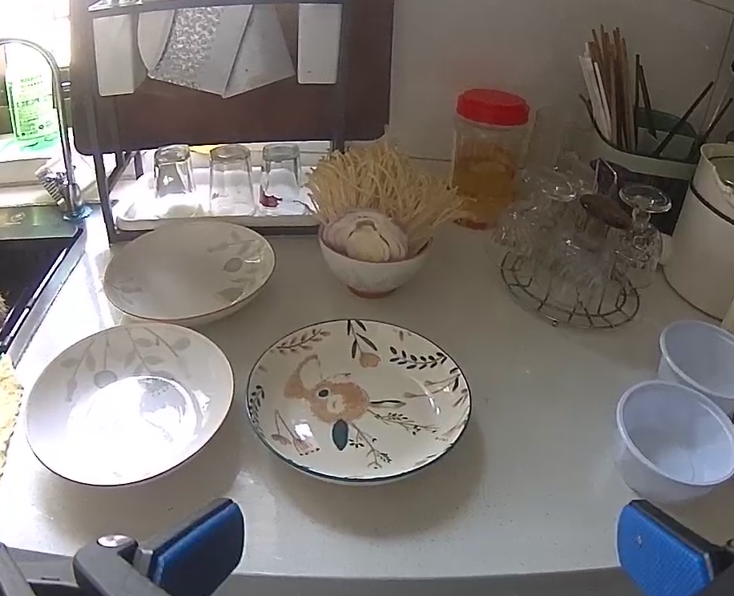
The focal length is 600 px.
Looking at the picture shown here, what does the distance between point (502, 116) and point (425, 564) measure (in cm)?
53.4

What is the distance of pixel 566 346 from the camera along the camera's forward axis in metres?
0.593

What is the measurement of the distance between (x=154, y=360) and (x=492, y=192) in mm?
470

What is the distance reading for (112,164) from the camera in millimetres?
725

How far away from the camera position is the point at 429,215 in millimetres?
613

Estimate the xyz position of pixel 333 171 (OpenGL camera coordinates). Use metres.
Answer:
(-0.037, 0.134, -0.629)

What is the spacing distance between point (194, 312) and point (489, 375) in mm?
301

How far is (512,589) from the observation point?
1.287 ft

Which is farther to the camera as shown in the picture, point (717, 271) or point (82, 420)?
point (717, 271)

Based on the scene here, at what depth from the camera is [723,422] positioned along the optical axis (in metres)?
0.455

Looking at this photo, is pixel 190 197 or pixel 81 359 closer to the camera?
pixel 81 359

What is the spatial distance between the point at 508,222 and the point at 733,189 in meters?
0.266

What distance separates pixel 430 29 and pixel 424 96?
0.095 meters

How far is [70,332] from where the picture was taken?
1.881 feet

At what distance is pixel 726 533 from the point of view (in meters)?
0.409

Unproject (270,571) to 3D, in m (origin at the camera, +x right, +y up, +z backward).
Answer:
(-0.071, -0.186, -0.381)

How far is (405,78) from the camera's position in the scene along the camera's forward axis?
76.4 cm

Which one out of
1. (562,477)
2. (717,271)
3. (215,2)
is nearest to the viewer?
(562,477)

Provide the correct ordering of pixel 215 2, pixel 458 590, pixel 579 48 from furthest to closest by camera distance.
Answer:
pixel 579 48, pixel 215 2, pixel 458 590

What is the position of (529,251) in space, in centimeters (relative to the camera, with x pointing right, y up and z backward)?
(16.9, 5.0, -61.4)

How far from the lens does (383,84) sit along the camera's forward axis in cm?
71.4

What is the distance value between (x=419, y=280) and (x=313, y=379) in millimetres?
201

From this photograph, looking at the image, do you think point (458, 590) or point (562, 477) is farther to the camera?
point (562, 477)
